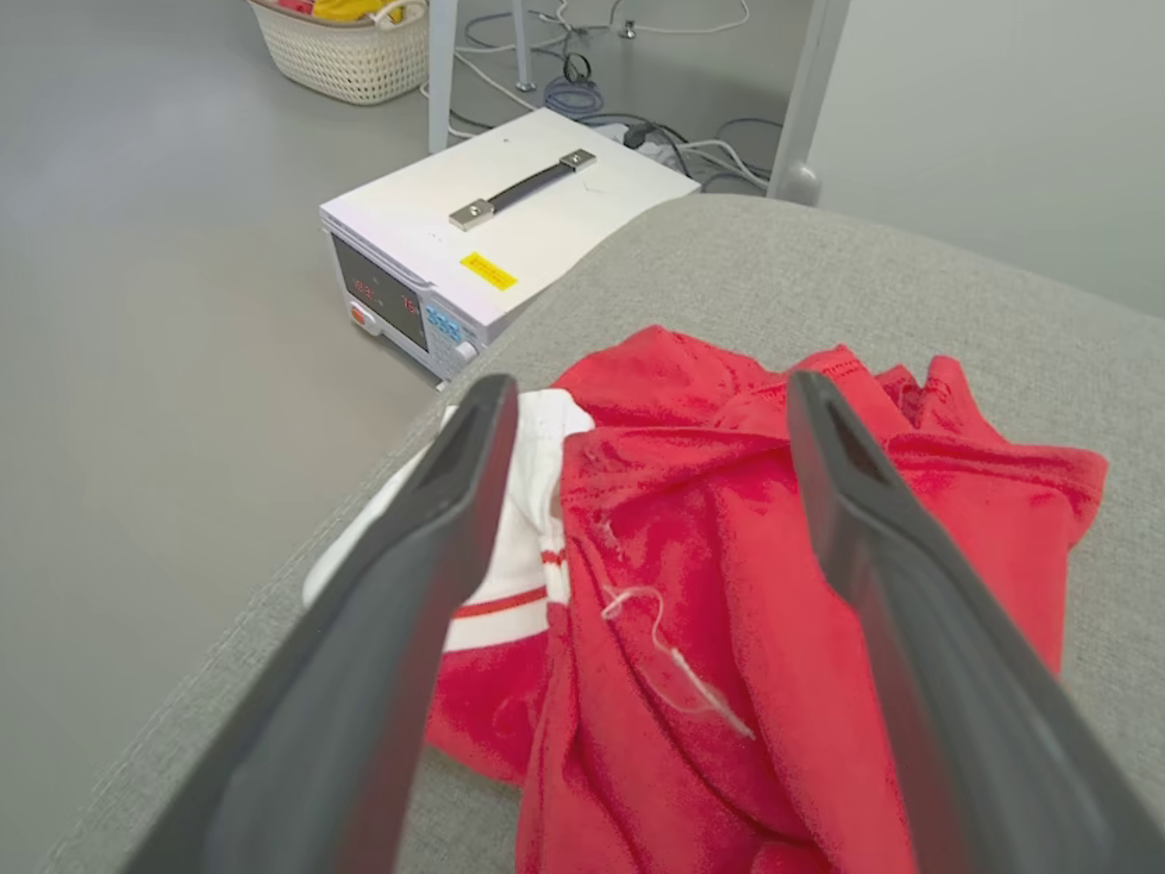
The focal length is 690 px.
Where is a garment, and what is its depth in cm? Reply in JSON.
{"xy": [712, 567], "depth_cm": 16.2}
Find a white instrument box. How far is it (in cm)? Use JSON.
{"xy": [492, 224], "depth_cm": 69.2}
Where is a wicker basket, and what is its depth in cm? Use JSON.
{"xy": [346, 30], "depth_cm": 107.4}
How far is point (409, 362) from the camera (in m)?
0.79
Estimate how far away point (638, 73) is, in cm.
139.0
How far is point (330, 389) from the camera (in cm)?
76.2
